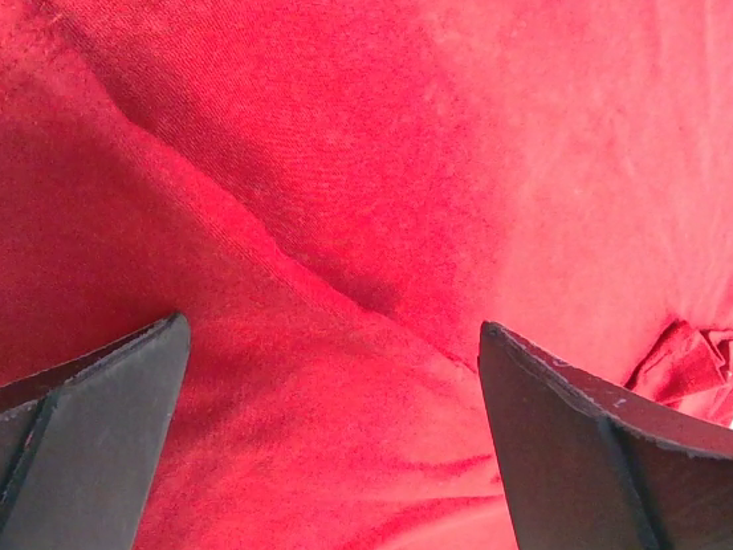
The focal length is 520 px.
Need depth of the point at (x=84, y=306) from the camera. Report lengths in m. Digits only. 0.127
Work out how far the point at (x=293, y=465) is from the point at (x=570, y=221). Report lengths in m. Digits only. 0.158
Say the depth of the point at (x=313, y=313). Report lengths in m. Digits only. 0.167
depth from camera for the point at (x=570, y=221)
Report lengths in m. Digits only. 0.236
Estimate the distance between the camera and the point at (x=293, y=465). Report lengths in m. Digits only. 0.178
